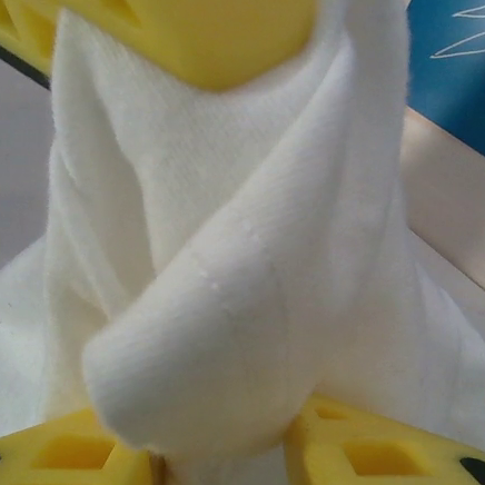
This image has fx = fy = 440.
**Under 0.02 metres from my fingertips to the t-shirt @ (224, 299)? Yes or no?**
No

